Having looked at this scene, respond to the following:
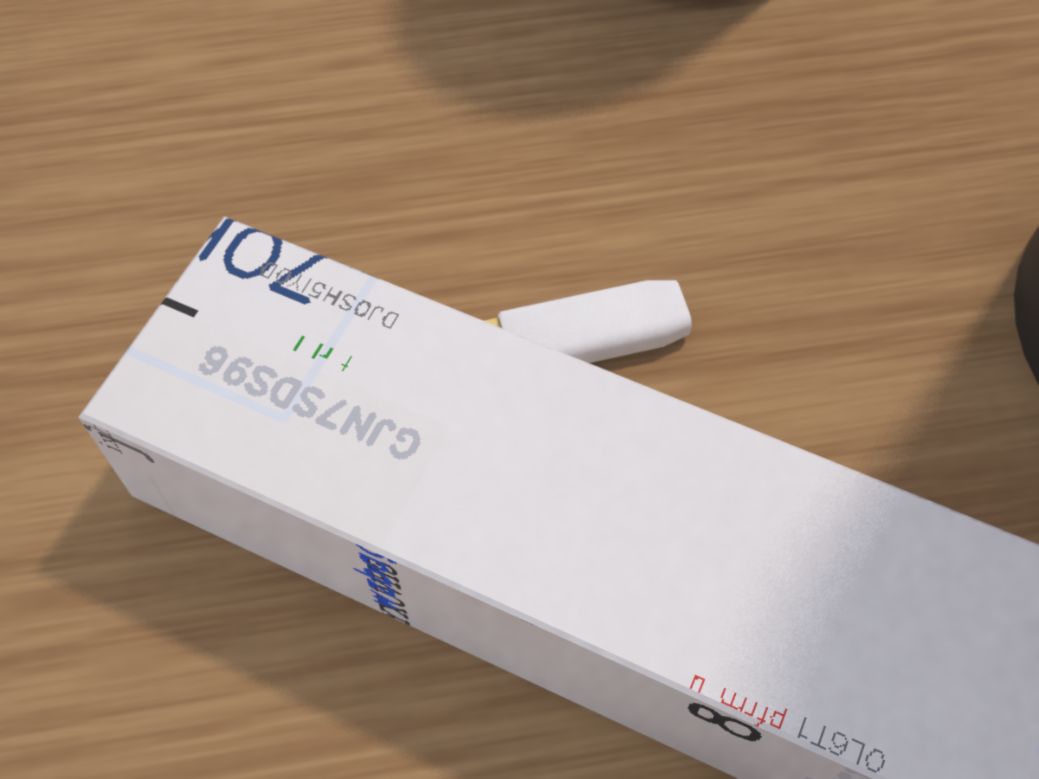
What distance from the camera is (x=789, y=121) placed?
293mm

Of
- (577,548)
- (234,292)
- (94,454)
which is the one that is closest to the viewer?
(577,548)

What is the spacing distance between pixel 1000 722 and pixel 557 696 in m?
0.08

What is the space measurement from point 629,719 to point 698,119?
0.479 feet

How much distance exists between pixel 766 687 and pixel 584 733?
4.5cm

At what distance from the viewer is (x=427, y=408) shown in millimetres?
215

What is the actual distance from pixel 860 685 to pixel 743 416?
75 mm

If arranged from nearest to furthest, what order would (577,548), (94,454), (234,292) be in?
(577,548) → (234,292) → (94,454)

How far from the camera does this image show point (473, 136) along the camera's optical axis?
290 mm

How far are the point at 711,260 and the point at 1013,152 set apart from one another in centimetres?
7.9

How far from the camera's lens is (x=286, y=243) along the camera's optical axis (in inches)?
9.14

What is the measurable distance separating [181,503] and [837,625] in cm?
12.1

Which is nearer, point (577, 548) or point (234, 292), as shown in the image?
point (577, 548)

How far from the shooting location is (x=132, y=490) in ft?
0.79

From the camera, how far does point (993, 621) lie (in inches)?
7.74

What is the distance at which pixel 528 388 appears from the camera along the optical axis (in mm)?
217

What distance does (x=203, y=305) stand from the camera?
0.740ft

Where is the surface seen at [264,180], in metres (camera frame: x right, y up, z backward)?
(-0.059, 0.048, -0.284)

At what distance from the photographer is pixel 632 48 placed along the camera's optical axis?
11.97 inches

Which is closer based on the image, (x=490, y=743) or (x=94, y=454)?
(x=490, y=743)

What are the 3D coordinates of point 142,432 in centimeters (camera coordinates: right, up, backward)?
(-6.5, -0.7, -21.3)

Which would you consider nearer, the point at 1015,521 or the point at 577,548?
the point at 577,548

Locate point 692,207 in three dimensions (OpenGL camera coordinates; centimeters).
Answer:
(3.9, 4.2, -28.0)
